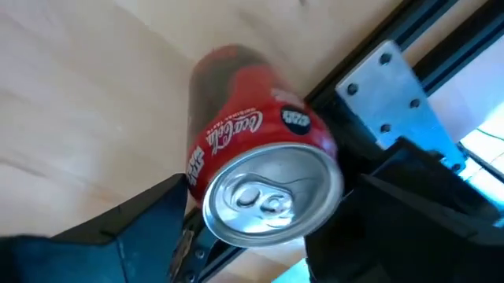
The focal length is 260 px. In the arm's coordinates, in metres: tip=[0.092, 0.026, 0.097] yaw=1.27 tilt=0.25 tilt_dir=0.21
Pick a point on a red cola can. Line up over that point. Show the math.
Red cola can: pixel (263, 172)
Going straight down, the gripper lands at: (276, 184)
Error right in the image ≈ -0.008 m
Error up in the image ≈ 0.016 m
Image right, in the arm's axes = (cos(yaw), sin(yaw)) = (cos(1.27), sin(1.27)) = (0.296, 0.955)
Image up, in the arm's axes = (-sin(yaw), cos(yaw)) = (-0.955, 0.296)
Move = error right · image right + error up · image up = -0.008 · (0.296, 0.955) + 0.016 · (-0.955, 0.296) = (-0.018, -0.003) m
Target = tip + move = (0.092, 0.026) + (-0.018, -0.003) = (0.074, 0.023) m
Length of the move = √((-0.018)² + (-0.003)²) = 0.018 m
Lined up to begin with (within 0.02 m)? 0.018 < 0.02, so yes
